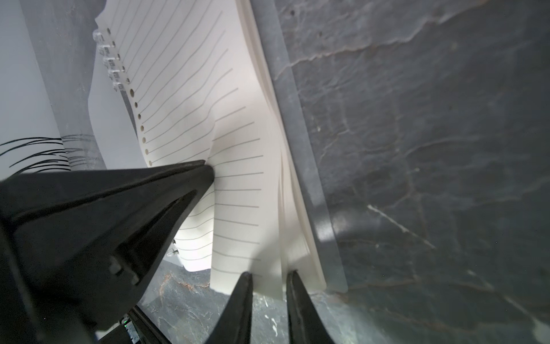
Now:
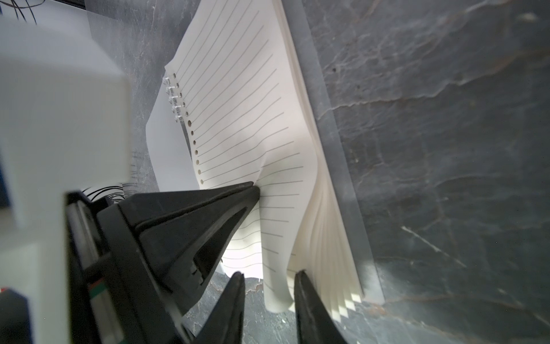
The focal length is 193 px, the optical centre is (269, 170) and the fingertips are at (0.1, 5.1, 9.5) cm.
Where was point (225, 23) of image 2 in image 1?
out of view
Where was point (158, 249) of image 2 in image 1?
[44, 249]
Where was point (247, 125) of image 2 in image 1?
[196, 91]
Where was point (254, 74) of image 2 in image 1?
[197, 23]
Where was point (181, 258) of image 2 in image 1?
[84, 257]
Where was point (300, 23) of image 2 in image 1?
out of view
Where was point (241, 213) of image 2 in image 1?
[189, 198]
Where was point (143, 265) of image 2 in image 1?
[12, 272]
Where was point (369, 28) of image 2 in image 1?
out of view
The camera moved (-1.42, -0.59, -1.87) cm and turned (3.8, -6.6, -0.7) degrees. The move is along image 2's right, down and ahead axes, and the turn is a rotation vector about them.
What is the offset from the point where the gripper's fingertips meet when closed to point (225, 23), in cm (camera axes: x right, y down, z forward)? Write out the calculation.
Same point in image 1: out of view, so can't triangulate
Depth ~ 13.7 cm
Right of the camera ~ -3.1 cm
Down from the camera ~ -9.8 cm
From the fingertips = (right, down, depth) - fingertips = (-3.1, -9.8, 13.7) - (0.1, 5.1, 9.5) = (-3.2, -14.9, 4.2) cm
Would closing now pinch that exact spot? no
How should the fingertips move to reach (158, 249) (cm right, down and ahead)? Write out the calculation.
Same point in image 1: (44, 249)
Lens distortion: small
With the camera's turn undone = (44, 249) rotated by (-3.8, 6.6, 0.7) degrees = (85, 252)
Disparity in x = 85 - 158 = -73 px
Pixels from centre = 85 - 269 = -184 px
Depth = (focal length * move right - pixels from centre * move ahead) / disparity = (193 * (-1.42) - (-184) * (-1.87)) / (-73) = (-274.06 - 344.08) / (-73) = -618.14 / (-73) = 8.5 cm
Right of the camera ~ -4.8 cm
Down from the camera ~ 3.2 cm
From the fingertips = (right, down, depth) - fingertips = (-4.8, 3.2, 8.5) - (0.1, 5.1, 9.5) = (-4.9, -1.9, -1.0) cm
Would closing now pinch that exact spot? no
